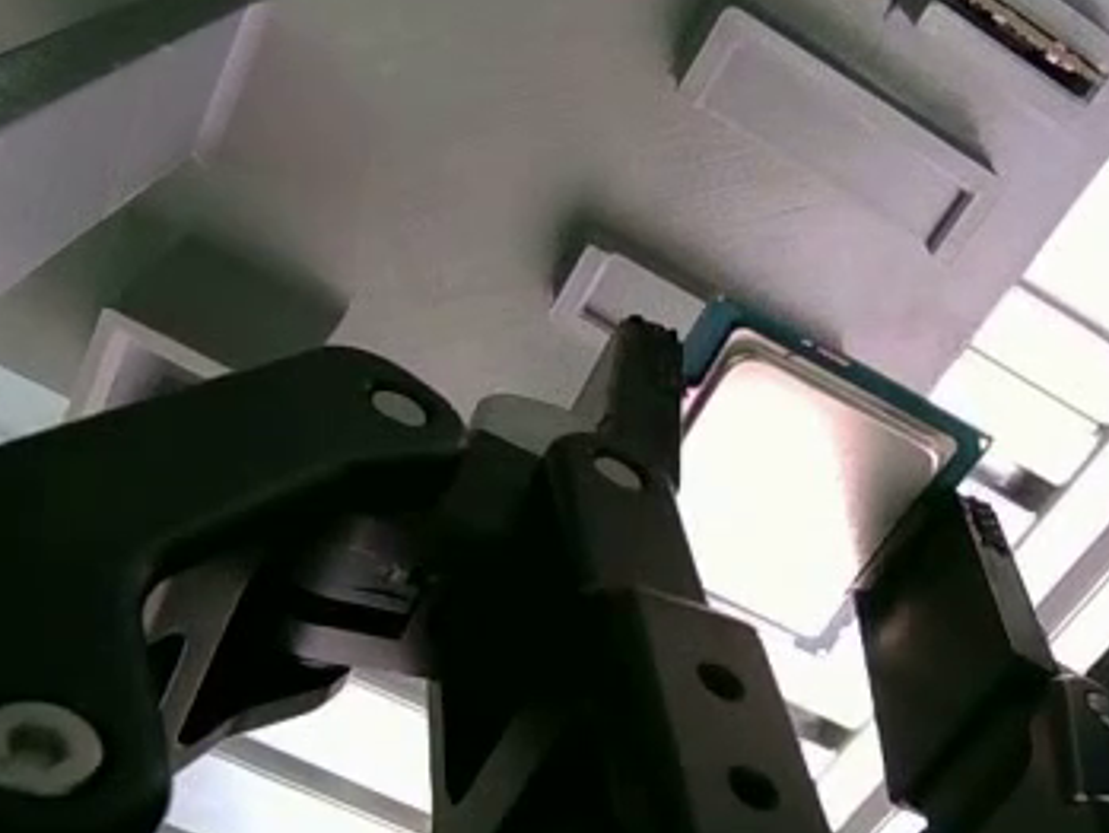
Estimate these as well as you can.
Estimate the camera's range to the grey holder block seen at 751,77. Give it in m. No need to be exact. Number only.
0.21

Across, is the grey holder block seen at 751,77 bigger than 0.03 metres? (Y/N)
N

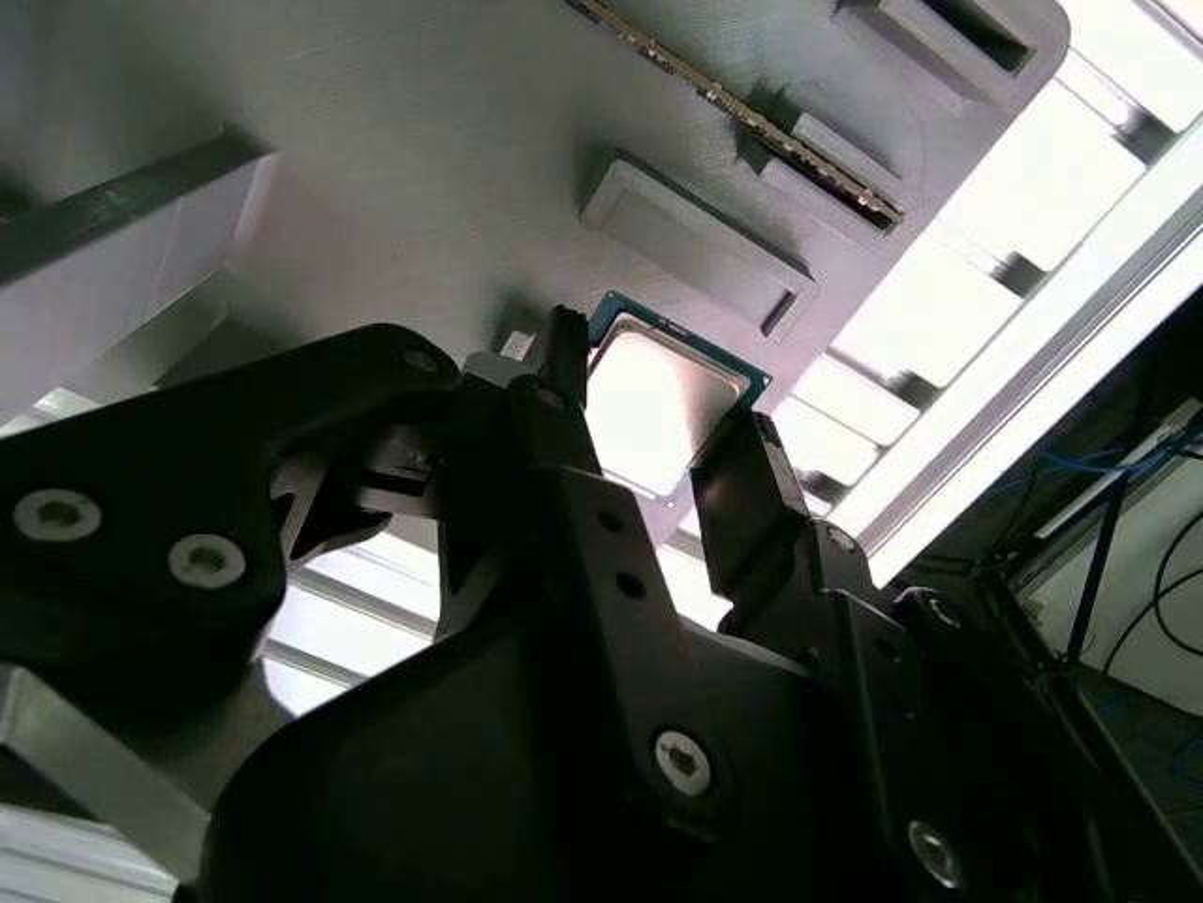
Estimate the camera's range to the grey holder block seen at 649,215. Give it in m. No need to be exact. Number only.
0.17

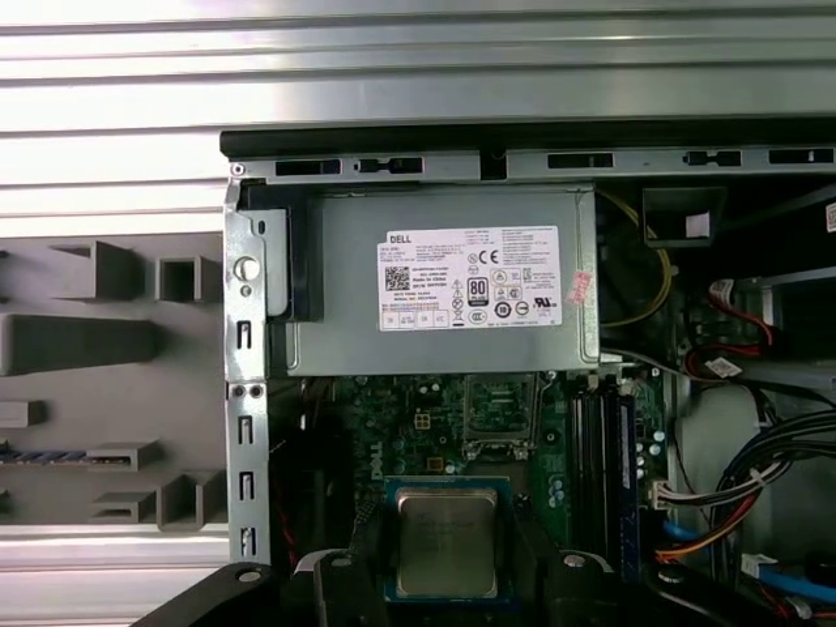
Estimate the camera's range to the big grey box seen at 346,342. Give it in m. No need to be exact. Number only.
0.22

